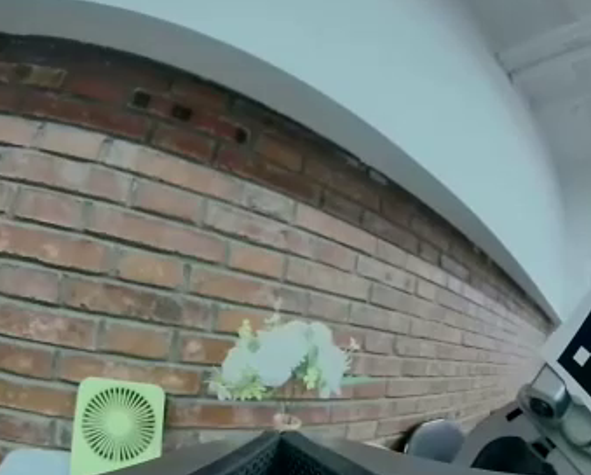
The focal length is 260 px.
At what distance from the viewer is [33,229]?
30.2cm

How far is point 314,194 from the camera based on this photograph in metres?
0.584

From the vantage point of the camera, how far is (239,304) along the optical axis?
0.451 m

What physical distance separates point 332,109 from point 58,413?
2.267 feet

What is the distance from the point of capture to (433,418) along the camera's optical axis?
28.11 inches

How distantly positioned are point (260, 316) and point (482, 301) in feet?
3.251

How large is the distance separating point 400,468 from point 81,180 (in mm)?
505

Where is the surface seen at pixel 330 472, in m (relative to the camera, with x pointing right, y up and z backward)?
(0.012, -0.071, -0.061)

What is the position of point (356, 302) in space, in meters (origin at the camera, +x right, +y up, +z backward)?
(0.144, -0.148, -0.595)

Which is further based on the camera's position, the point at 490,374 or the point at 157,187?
the point at 490,374

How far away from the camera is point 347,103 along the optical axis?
0.475 metres

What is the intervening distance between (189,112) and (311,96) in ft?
0.725

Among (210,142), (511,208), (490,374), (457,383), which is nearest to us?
(210,142)

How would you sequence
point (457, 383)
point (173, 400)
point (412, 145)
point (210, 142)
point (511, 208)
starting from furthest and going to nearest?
1. point (511, 208)
2. point (457, 383)
3. point (412, 145)
4. point (210, 142)
5. point (173, 400)

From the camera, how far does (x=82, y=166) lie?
359 millimetres

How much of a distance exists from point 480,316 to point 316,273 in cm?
86.1

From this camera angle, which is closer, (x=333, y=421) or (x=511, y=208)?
(x=333, y=421)

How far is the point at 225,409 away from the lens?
395 millimetres

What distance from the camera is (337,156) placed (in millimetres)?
639

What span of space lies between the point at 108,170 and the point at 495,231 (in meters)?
1.031

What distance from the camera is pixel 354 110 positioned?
18.91 inches

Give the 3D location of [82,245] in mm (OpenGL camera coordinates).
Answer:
(-323, 4, -339)
